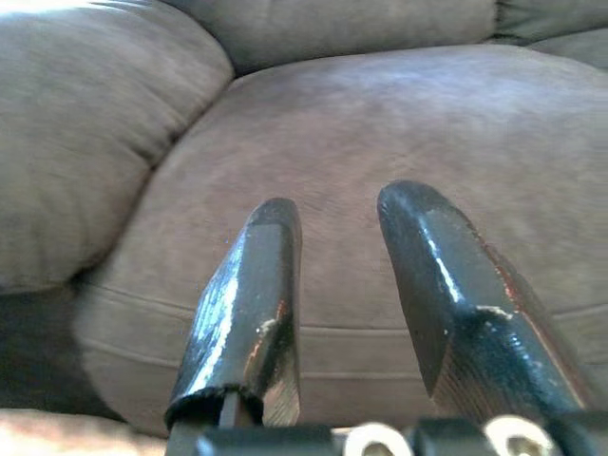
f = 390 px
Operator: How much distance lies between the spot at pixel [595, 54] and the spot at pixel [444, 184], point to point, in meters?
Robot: 0.390 m
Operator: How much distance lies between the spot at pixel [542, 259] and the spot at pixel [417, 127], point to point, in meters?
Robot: 0.144 m
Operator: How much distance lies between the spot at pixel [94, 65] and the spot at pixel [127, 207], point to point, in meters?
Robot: 0.144 m
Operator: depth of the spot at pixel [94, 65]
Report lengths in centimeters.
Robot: 33.5 cm
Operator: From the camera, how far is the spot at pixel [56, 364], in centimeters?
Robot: 31.0 cm
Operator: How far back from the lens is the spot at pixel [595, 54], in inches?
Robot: 18.9 in
